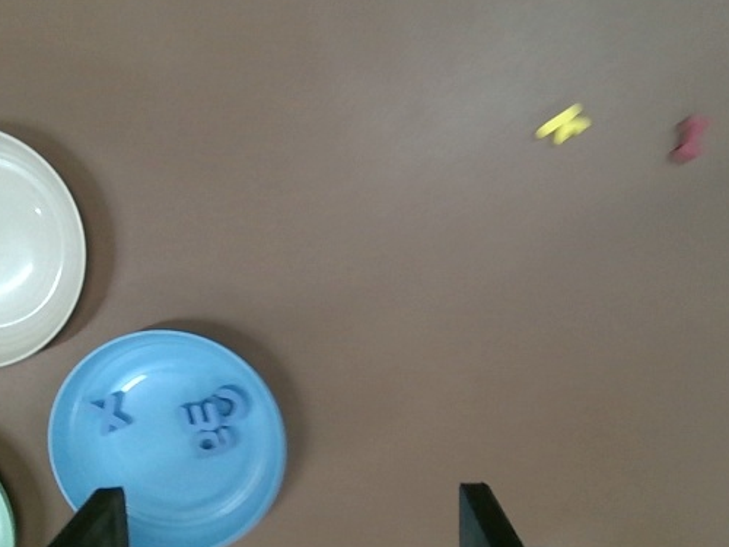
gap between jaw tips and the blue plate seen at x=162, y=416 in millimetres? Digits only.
355

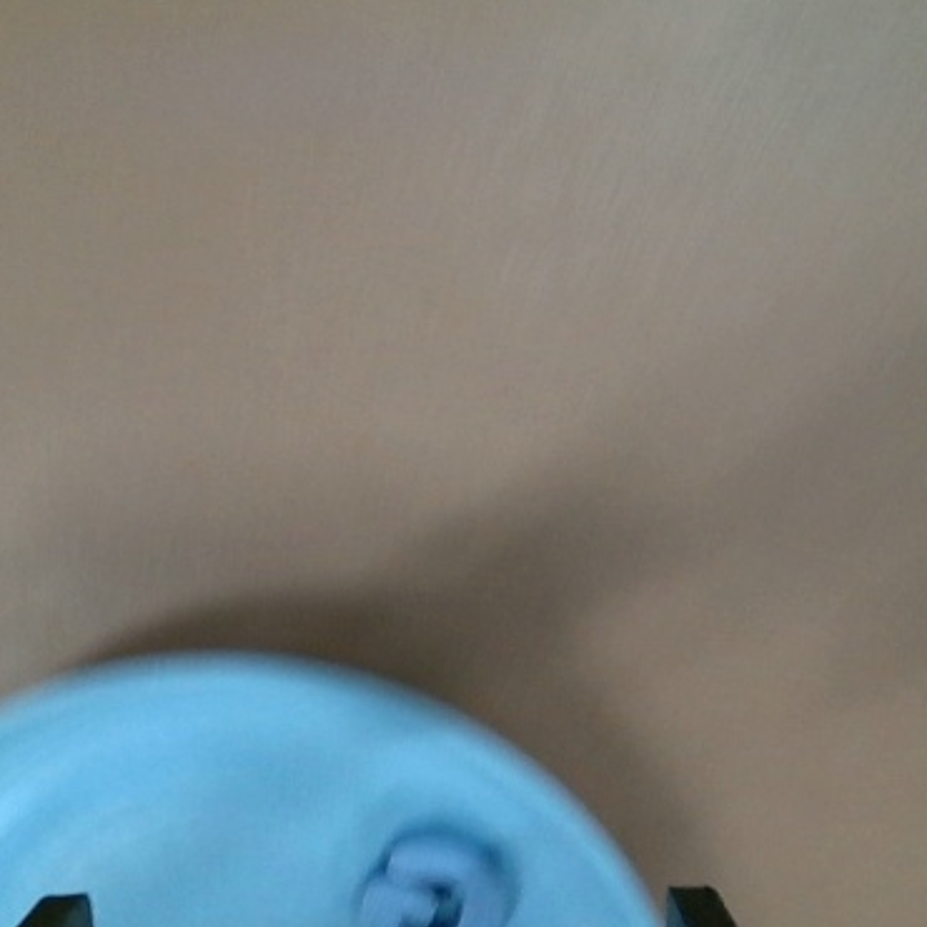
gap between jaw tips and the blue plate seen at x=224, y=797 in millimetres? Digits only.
63

